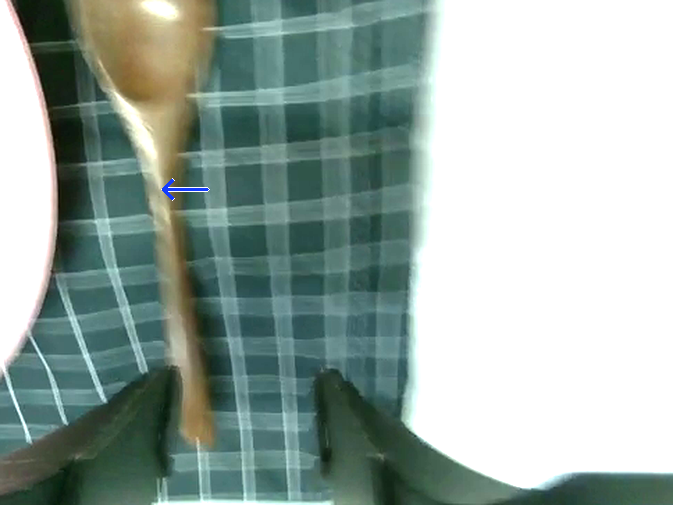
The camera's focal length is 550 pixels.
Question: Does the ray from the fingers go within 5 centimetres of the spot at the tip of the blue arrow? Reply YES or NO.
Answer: YES

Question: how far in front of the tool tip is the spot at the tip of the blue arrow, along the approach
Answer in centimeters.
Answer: 4.7

